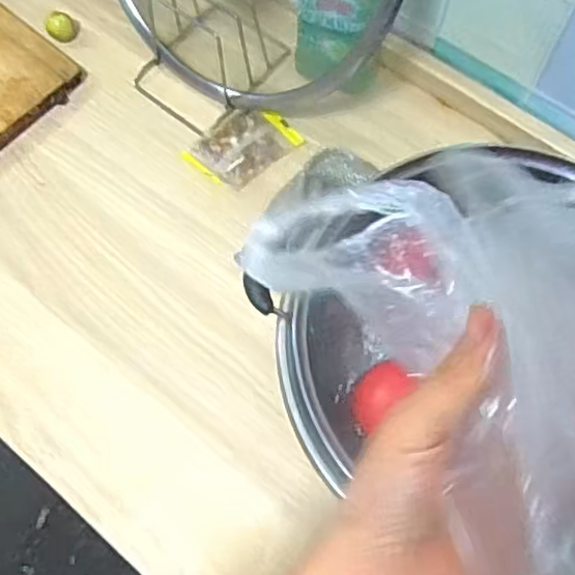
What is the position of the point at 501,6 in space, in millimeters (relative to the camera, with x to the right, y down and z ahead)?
(171, -224, 538)

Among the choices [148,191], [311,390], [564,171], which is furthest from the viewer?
[148,191]

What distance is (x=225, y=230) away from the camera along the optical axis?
589 mm

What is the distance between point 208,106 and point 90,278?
7.83 inches

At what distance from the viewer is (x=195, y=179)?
613 millimetres

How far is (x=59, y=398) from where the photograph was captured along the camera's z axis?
55.4 centimetres

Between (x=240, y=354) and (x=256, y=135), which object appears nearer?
(x=240, y=354)

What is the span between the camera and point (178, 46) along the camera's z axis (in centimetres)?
65.7

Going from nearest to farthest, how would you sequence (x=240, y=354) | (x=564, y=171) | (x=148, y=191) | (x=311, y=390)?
1. (x=311, y=390)
2. (x=564, y=171)
3. (x=240, y=354)
4. (x=148, y=191)

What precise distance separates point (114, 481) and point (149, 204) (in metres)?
0.238

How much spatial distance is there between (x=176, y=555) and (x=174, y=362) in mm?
147

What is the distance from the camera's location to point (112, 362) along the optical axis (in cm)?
56.4

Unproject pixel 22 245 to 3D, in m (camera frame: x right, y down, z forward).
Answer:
(-0.238, -0.038, 0.605)

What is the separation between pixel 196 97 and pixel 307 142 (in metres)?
0.118

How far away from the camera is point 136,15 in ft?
2.129

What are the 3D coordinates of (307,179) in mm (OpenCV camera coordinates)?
(17, -94, 590)

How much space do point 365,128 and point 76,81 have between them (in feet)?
0.936

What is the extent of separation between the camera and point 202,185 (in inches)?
24.00

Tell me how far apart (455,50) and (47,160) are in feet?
1.278

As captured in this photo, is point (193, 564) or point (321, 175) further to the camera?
point (321, 175)

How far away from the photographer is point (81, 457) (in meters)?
0.535

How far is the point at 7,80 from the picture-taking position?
63.9cm
